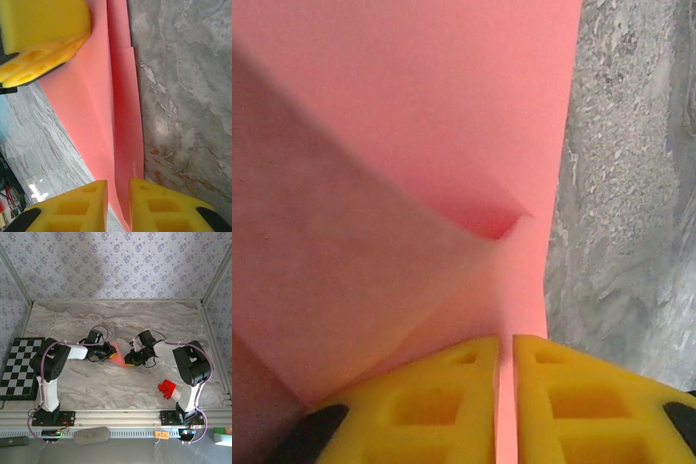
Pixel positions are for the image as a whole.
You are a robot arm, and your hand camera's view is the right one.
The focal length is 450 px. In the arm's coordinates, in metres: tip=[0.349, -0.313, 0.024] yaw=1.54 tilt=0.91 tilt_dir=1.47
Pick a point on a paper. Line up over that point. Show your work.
Paper: pixel (356, 90)
Going straight down, the gripper lands at: (473, 340)
Offset right in the image ≈ -0.020 m
Offset up in the image ≈ 0.059 m
Image right, in the arm's axes = (cos(yaw), sin(yaw)) = (cos(1.54), sin(1.54)) = (0.031, 1.000)
Image up, in the arm's axes = (-sin(yaw), cos(yaw)) = (-1.000, 0.031)
Move = offset right × image right + offset up × image up = -0.020 × (0.031, 1.000) + 0.059 × (-1.000, 0.031) = (-0.060, -0.018) m
Target = tip + move = (0.349, -0.313) + (-0.060, -0.018) = (0.289, -0.331) m
Length of the move = √((-0.060)² + (-0.018)²) = 0.063 m
Lined up to begin with (within 0.02 m)? 0.063 ≥ 0.02, so no
